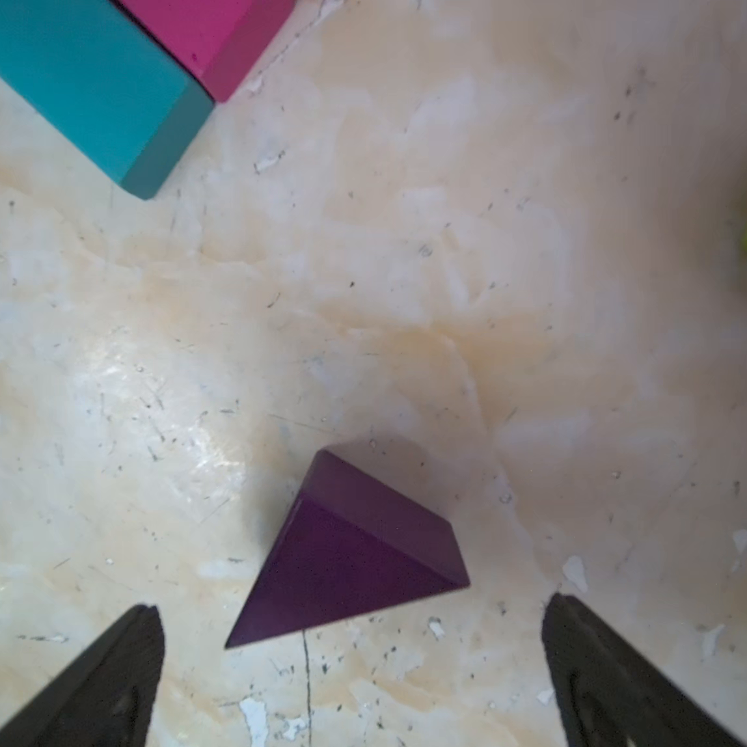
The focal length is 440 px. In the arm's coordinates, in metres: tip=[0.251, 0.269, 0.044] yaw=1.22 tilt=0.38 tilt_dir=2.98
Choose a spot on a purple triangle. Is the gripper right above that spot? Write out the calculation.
Purple triangle: pixel (364, 551)
Where the gripper would land: (354, 616)
Offset right in the image ≈ 0.002 m
Offset up in the image ≈ 0.015 m
Image right, in the arm's axes = (cos(yaw), sin(yaw)) = (cos(1.22), sin(1.22)) = (0.344, 0.939)
Image up, in the arm's axes = (-sin(yaw), cos(yaw)) = (-0.939, 0.344)
Move = offset right · image right + offset up · image up = 0.002 · (0.344, 0.939) + 0.015 · (-0.939, 0.344) = (-0.013, 0.007) m
Goal = tip + move = (0.251, 0.269) + (-0.013, 0.007) = (0.238, 0.276) m
Distance to move = √((-0.013)² + 0.007²) = 0.015 m
Lined up (within 0.02 m)? 0.015 < 0.02, so yes
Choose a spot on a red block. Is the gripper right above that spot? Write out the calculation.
Red block: pixel (217, 34)
Where the gripper would land: (354, 616)
Offset right in the image ≈ -0.033 m
Offset up in the image ≈ 0.121 m
Image right, in the arm's axes = (cos(yaw), sin(yaw)) = (cos(1.22), sin(1.22)) = (0.344, 0.939)
Image up, in the arm's axes = (-sin(yaw), cos(yaw)) = (-0.939, 0.344)
Move = offset right · image right + offset up · image up = -0.033 · (0.344, 0.939) + 0.121 · (-0.939, 0.344) = (-0.125, 0.011) m
Goal = tip + move = (0.251, 0.269) + (-0.125, 0.011) = (0.126, 0.280) m
Distance to move = √((-0.125)² + 0.011²) = 0.125 m
Lined up (within 0.02 m)? 0.125 ≥ 0.02, so no
